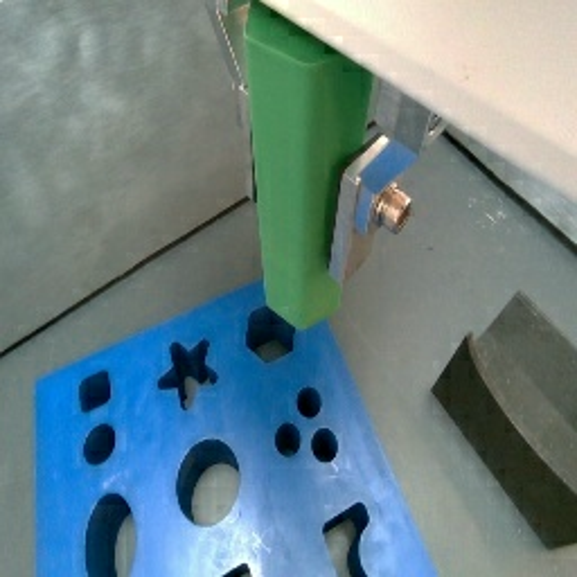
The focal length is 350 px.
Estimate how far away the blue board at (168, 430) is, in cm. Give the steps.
Physical size ≈ 24.3 cm
Opposite edges: (37, 430), (370, 430)
Size in pixels = 370 − 37 = 333 px
Distance = focal length × physical size ÷ size in pixels = 350 × 24.3 ÷ 333 = 25.5 cm
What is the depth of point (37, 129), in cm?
32.5
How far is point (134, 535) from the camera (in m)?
0.266
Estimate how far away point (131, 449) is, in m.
0.249
